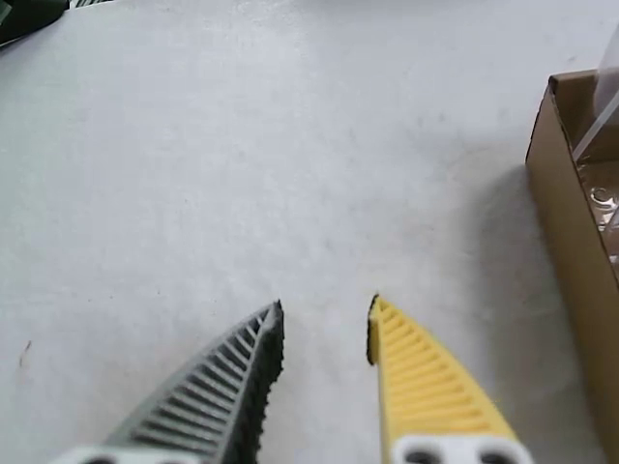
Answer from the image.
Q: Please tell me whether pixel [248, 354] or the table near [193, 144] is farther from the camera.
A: That's the table near [193, 144].
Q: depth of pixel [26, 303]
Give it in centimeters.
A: Pixel [26, 303] sits about 23.3 cm away.
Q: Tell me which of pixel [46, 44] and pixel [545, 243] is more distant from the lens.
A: Pixel [46, 44] is more distant.
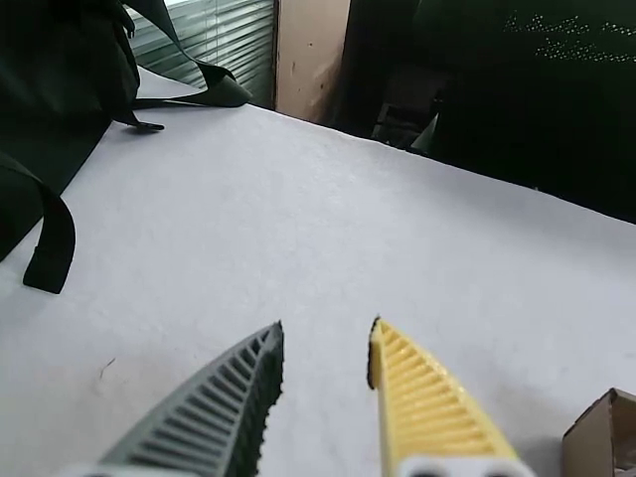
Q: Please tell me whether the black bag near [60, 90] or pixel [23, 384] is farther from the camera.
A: That's the black bag near [60, 90].
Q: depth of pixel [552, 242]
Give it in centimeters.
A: Pixel [552, 242] sits about 38.9 cm away.
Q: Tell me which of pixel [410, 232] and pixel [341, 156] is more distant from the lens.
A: Pixel [341, 156] is more distant.
